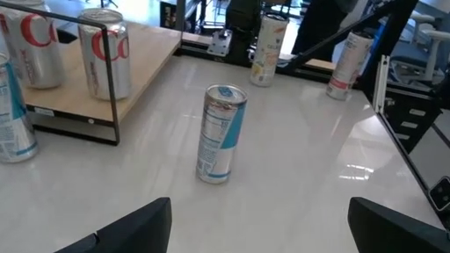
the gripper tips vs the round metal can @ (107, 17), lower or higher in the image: Lower.
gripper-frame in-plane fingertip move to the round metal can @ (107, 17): 18.9 centimeters to the left, then 11.0 centimeters up.
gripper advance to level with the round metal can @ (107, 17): 34.2 centimeters.
